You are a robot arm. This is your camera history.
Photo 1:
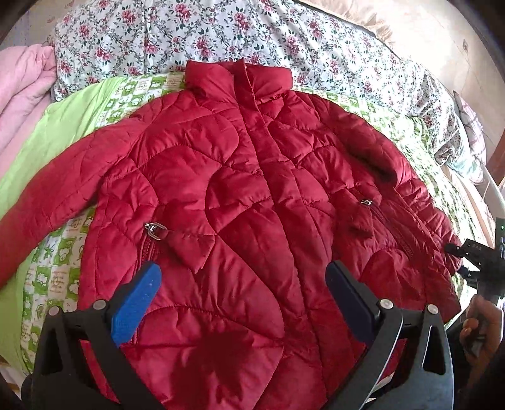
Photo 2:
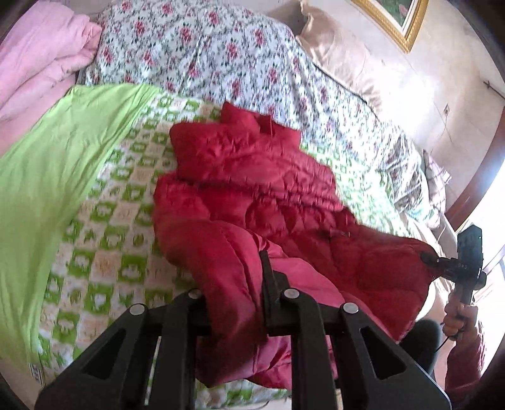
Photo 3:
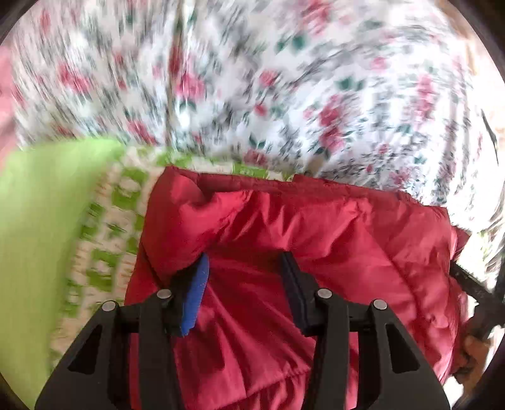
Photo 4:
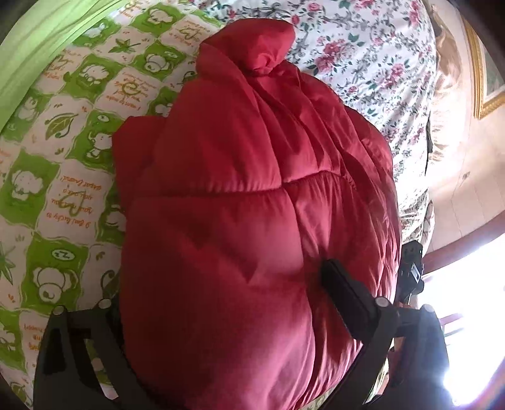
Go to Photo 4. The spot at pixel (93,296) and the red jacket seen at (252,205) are ten centimetres apart.
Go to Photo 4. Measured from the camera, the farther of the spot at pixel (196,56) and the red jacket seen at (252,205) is the spot at pixel (196,56).
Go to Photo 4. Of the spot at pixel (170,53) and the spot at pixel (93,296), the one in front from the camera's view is the spot at pixel (93,296).
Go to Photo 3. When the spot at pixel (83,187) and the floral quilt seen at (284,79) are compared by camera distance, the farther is the spot at pixel (83,187).
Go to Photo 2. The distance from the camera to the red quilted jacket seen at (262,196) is thirty-eight centimetres.
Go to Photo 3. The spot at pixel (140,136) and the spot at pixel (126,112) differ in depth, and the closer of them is the spot at pixel (126,112).
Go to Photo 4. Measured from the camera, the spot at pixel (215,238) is seven centimetres away.
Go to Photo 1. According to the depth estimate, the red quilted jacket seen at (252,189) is twenty-five centimetres from the camera.
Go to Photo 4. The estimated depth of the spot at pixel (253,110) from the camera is eight centimetres.
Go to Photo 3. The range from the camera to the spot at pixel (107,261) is sixteen centimetres.
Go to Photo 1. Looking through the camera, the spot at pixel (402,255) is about twenty centimetres away.
